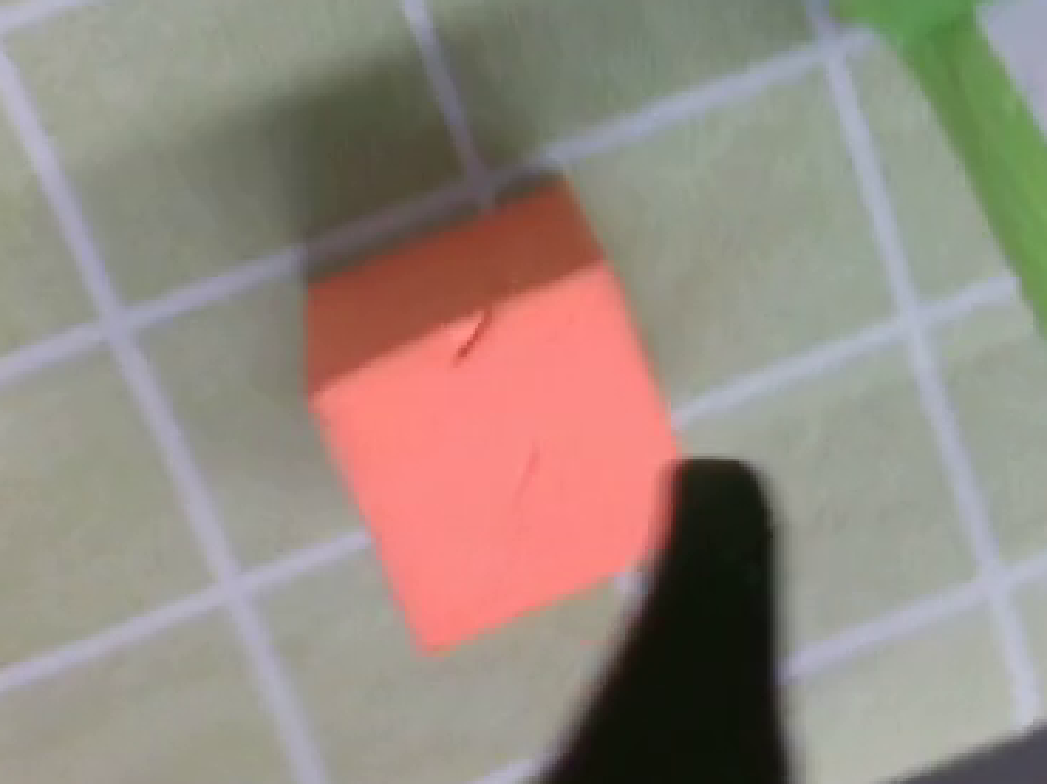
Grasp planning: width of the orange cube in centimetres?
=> 3.5cm.
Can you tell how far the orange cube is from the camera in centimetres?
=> 18.5cm.
